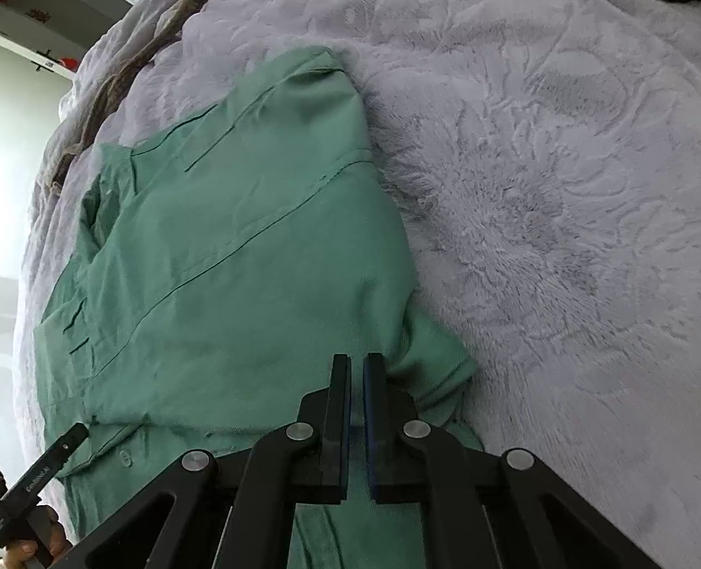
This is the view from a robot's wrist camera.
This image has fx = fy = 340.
[INFO] plush lilac bedspread position in the image: (580, 180)
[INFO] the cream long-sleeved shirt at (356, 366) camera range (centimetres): Cream long-sleeved shirt not found
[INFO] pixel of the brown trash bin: Not in this picture
[INFO] farther object (the spot at pixel (487, 255) | the spot at pixel (293, 474)): spot at pixel (487, 255)
